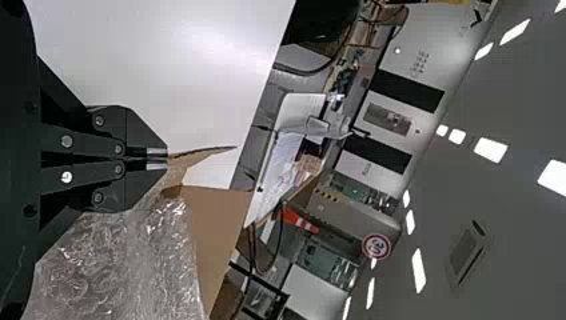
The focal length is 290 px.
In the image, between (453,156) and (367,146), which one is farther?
(367,146)

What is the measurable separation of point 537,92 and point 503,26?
431.9 cm

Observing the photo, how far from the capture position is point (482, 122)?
5509mm

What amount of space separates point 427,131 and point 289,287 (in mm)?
7019

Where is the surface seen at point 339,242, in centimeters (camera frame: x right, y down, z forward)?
(216.8, 320.4, 1110.3)

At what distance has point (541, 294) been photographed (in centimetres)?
234.2

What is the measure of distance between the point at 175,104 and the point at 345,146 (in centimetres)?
995.0

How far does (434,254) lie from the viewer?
4825mm

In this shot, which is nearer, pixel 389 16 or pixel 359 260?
pixel 389 16

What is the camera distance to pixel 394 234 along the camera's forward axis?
7.938 meters

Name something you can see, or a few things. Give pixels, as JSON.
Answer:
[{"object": "bubble wrap", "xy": [127, 260]}]

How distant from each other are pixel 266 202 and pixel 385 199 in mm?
9386

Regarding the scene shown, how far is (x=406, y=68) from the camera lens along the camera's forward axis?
891.8 cm

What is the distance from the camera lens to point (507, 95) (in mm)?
4929

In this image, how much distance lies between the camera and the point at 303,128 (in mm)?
1230

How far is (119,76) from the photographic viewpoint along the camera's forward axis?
0.907ft

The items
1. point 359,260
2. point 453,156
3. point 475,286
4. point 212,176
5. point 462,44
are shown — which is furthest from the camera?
point 359,260

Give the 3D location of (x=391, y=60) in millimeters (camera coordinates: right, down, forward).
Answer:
(3389, -3082, 8992)
